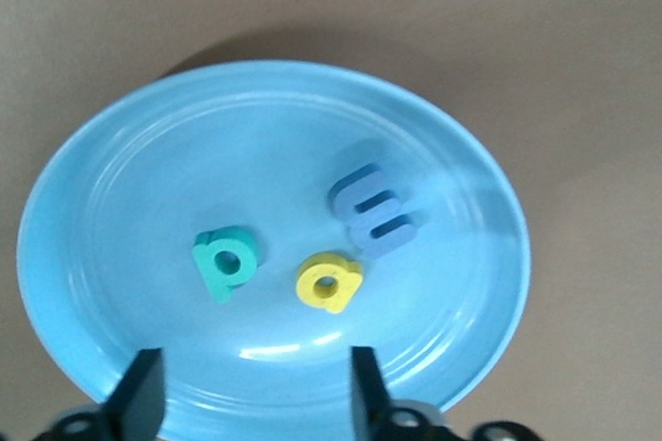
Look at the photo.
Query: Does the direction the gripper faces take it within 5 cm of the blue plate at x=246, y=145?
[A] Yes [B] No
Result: [B] No
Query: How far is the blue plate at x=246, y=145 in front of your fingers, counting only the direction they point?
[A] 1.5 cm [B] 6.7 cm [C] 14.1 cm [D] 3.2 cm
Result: [D] 3.2 cm
